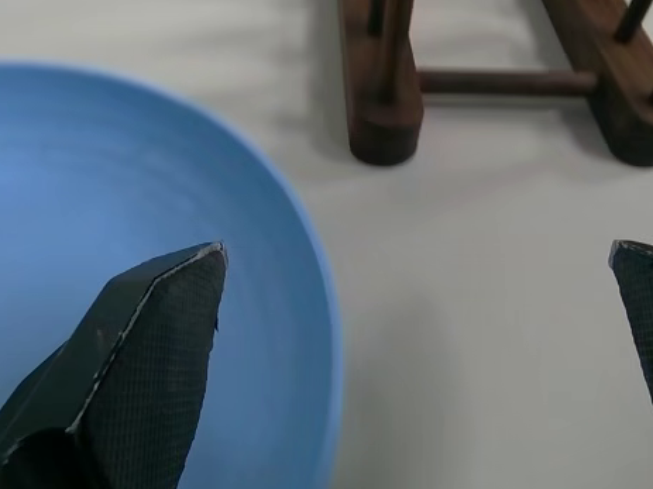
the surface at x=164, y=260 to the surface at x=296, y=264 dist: 2.0 in
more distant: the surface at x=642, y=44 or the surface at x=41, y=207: The surface at x=642, y=44
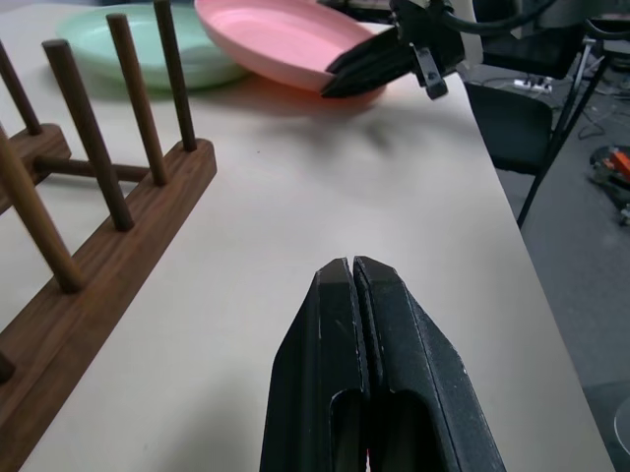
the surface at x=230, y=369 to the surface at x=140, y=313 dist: 1.9 in
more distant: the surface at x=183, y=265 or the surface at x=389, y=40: The surface at x=389, y=40
